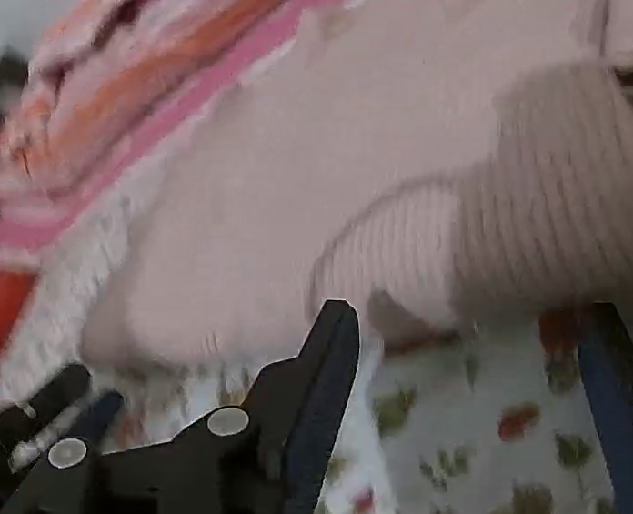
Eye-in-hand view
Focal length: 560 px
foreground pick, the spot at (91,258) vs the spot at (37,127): the spot at (91,258)
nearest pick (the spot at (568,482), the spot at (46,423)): the spot at (568,482)
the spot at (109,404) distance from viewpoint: 0.327m
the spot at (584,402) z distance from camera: 0.110m
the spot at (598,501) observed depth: 0.096m
